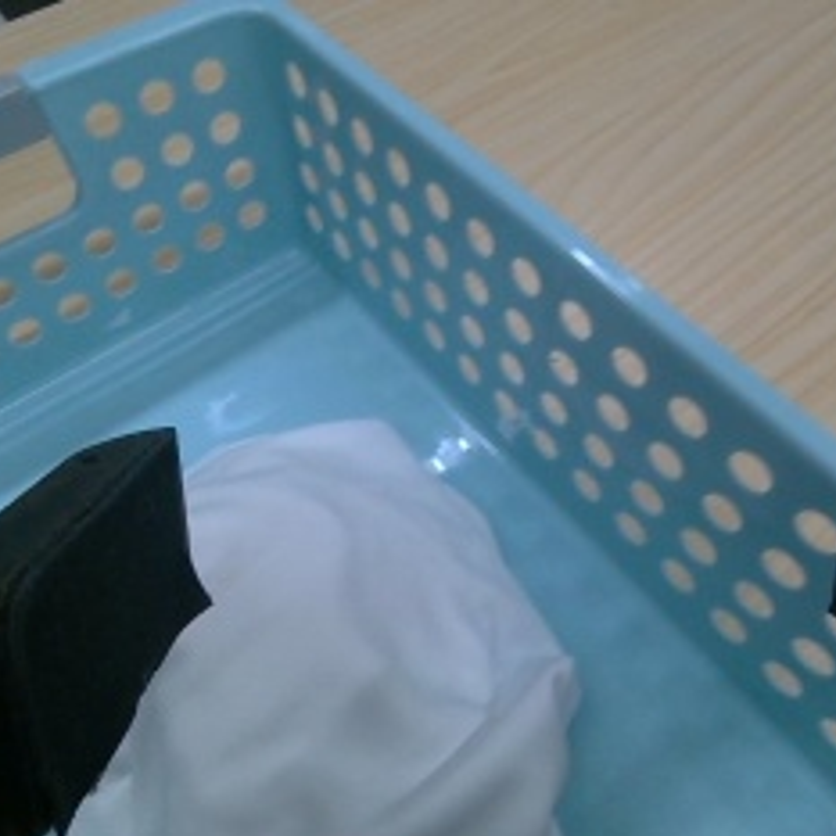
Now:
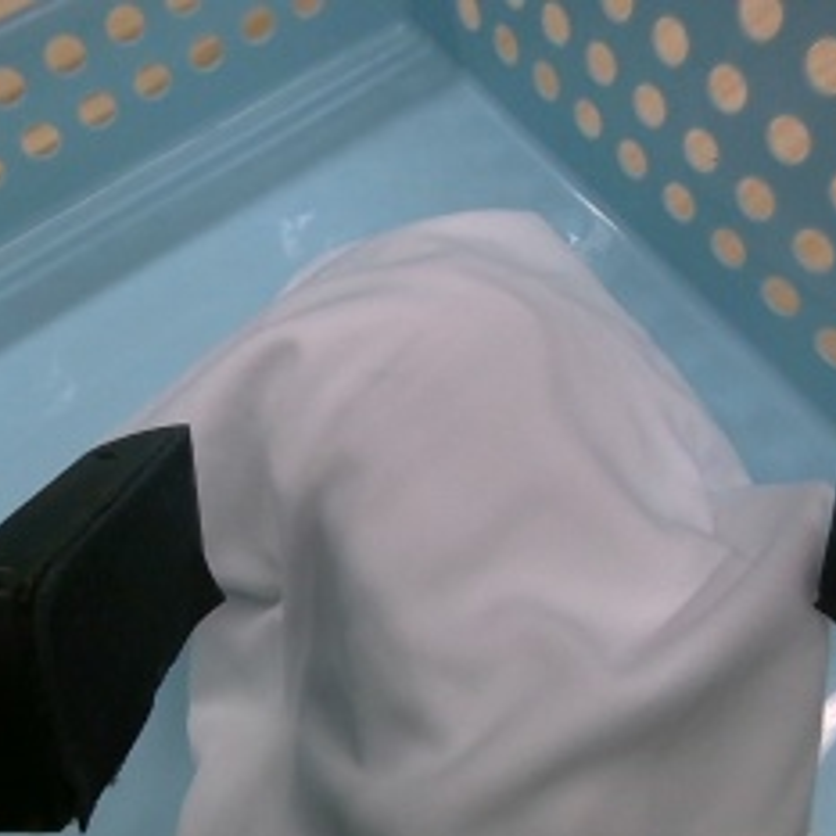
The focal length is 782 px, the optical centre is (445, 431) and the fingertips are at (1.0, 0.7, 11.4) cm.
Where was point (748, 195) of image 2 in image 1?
[548, 406]
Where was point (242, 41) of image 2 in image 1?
[153, 271]
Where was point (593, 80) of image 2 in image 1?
[433, 308]
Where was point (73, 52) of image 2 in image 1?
[4, 290]
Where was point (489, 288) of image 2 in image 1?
[307, 501]
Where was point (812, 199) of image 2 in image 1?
[587, 413]
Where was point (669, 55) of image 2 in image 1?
[477, 298]
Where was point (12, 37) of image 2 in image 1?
out of view
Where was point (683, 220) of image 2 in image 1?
[511, 420]
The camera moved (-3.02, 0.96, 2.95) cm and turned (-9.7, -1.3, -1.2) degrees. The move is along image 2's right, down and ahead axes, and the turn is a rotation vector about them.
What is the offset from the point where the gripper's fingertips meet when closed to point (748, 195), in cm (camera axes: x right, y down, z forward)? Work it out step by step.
Same point in image 1: (548, 406)
Lens distortion: small
With the camera's turn undone = (548, 406) rotated by (9.7, 1.3, 1.2) degrees = (570, 274)
Disparity in x = 570 − 748 = -178 px
Pixels from centre = 570 − 445 = 125 px
Depth = (focal length × move right − pixels from centre × move ahead) ÷ disparity = (782 × (-3.02) − 125 × 2.95) ÷ (-178) = (-2361.64 − 368.75) ÷ (-178) = -2730.39 ÷ (-178) = 15.3 cm
Right of the camera = (x − centre x) × depth ÷ focal length = (748 − 445) × 15.3 ÷ 782 = 5.9 cm
Down from the camera = (y − centre y) × depth ÷ focal length = (195 − 431) × 15.3 ÷ 782 = -4.6 cm
Offset = (right, down, depth) − fingertips = (5.9, -4.6, 15.3) − (1.0, 0.7, 11.4) = (4.9, -5.3, 3.9) cm
Would closing now pinch that exact spot? no
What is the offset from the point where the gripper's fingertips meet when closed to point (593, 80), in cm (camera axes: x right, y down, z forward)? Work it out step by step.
Same point in image 1: (433, 308)
Lens distortion: small
With the camera's turn undone = (433, 308) rotated by (9.7, 1.3, 1.2) degrees = (455, 167)
Disparity in x = 455 − 593 = -138 px
Pixels from centre = 455 − 445 = 10 px
Depth = (focal length × move right − pixels from centre × move ahead) ÷ disparity = (782 × (-3.02) − 10 × 2.95) ÷ (-138) = (-2361.64 − 29.5) ÷ (-138) = -2391.14 ÷ (-138) = 17.3 cm
Right of the camera = (x − centre x) × depth ÷ focal length = (593 − 445) × 17.3 ÷ 782 = 3.3 cm
Down from the camera = (y − centre y) × depth ÷ focal length = (80 − 431) × 17.3 ÷ 782 = -7.8 cm
Offset = (right, down, depth) − fingertips = (3.3, -7.8, 17.3) − (1.0, 0.7, 11.4) = (2.3, -8.5, 5.9) cm
Would closing now pinch that exact spot? no
